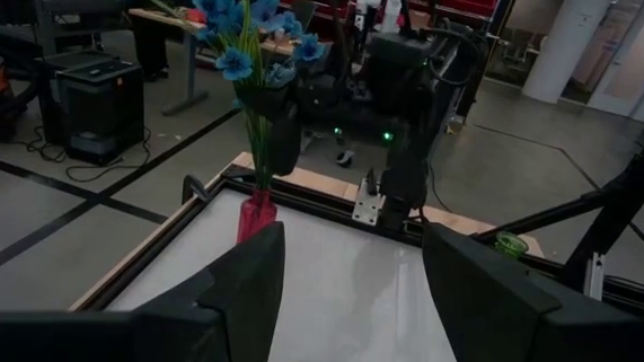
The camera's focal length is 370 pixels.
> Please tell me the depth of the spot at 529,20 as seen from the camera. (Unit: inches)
From the lens, the spot at 529,20 is about 204.0 in away.
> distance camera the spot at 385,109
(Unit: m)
Seen from the camera, the spot at 385,109 lies at a depth of 0.413 m.
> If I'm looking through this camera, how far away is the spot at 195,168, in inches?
The spot at 195,168 has a depth from the camera of 97.3 in.
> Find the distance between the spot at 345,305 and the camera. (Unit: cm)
Relative to the camera, the spot at 345,305 sits at a depth of 57.9 cm.
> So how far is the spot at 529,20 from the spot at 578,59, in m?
The real-world distance between the spot at 529,20 and the spot at 578,59 is approximately 0.865 m.
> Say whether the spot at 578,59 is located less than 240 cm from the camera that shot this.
No.
